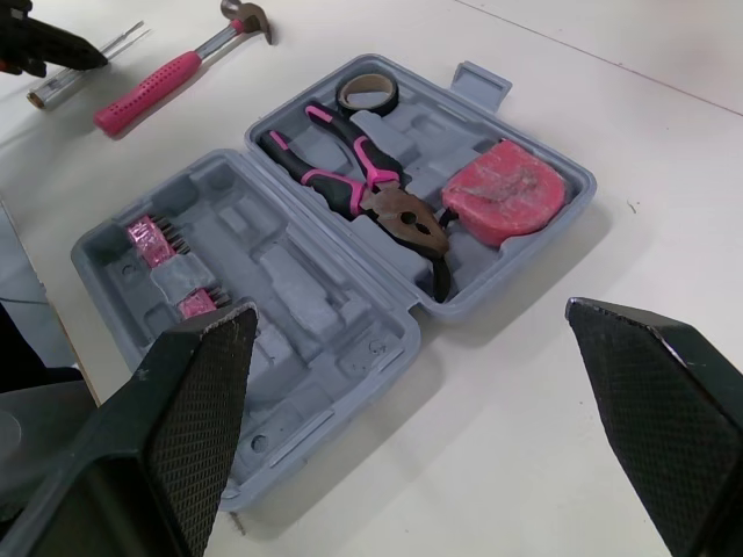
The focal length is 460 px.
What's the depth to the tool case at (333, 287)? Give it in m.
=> roughly 0.248 m
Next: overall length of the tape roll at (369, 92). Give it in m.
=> roughly 0.044 m
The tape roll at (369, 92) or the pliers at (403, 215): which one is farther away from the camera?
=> the tape roll
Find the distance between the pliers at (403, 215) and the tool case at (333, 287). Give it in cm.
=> roughly 5.6 cm
